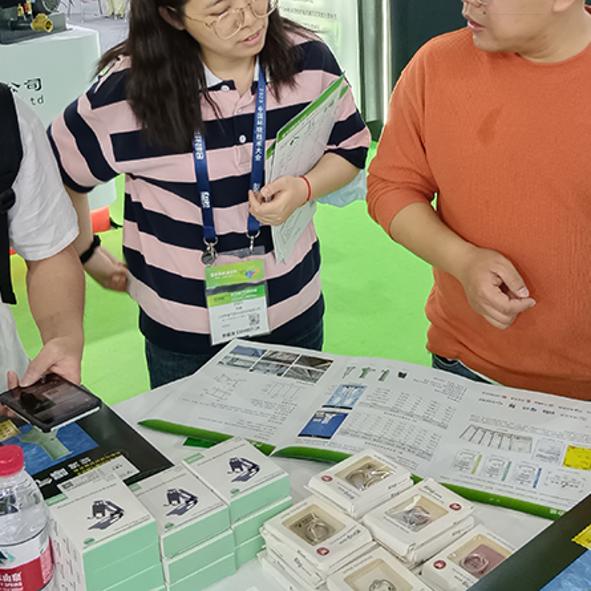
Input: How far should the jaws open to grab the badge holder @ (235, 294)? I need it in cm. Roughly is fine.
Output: 8
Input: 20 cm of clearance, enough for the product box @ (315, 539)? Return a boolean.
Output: true
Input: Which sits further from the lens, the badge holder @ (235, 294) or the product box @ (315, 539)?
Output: badge holder
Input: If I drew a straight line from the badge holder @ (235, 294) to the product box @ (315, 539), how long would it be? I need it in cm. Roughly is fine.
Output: 52
